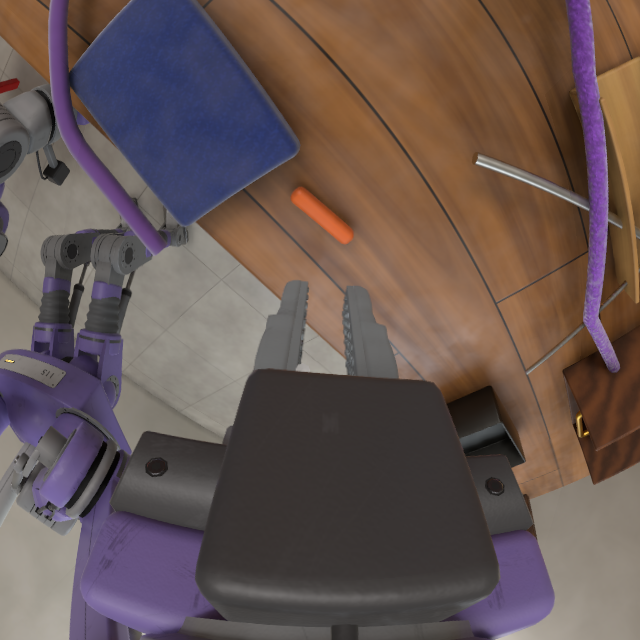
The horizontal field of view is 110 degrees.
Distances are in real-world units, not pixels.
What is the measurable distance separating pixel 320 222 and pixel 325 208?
12 mm

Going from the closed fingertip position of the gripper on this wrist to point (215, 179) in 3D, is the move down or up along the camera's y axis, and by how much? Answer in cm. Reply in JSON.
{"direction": "up", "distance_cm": 9.3}

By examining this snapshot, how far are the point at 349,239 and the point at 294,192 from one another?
5.9 cm

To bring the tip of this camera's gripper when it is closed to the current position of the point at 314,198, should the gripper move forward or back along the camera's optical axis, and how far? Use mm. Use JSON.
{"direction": "forward", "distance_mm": 80}

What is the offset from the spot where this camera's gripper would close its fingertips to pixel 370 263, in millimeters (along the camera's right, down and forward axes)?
(42, -40, 125)

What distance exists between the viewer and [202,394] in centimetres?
177.7

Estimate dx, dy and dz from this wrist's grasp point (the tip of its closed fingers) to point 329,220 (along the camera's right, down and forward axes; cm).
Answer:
(0.5, -6.7, 8.6)

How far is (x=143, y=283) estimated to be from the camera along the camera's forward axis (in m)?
1.275

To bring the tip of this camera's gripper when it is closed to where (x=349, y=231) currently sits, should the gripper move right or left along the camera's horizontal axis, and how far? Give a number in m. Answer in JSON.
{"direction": "right", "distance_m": 0.021}

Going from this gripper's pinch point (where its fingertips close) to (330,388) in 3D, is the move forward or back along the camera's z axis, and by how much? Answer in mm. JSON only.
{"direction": "back", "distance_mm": 121}

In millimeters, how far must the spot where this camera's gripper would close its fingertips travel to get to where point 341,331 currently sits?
185

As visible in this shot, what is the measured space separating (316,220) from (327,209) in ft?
0.041

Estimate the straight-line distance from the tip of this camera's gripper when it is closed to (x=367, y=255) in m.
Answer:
0.134

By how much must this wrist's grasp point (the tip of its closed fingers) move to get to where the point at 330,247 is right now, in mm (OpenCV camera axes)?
(6, -52, 118)

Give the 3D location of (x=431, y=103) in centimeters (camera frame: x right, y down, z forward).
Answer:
(8.1, -15.7, 19.7)

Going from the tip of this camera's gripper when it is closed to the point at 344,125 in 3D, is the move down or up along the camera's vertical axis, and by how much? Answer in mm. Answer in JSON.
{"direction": "up", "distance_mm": 131}

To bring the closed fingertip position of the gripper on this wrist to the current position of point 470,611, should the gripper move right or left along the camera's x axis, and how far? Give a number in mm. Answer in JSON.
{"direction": "right", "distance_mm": 20}

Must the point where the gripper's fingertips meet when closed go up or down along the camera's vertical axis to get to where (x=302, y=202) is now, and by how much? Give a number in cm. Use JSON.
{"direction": "up", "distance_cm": 7.9}

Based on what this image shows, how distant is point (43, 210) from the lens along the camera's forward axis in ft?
3.394

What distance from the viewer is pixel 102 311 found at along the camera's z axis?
26.84 inches
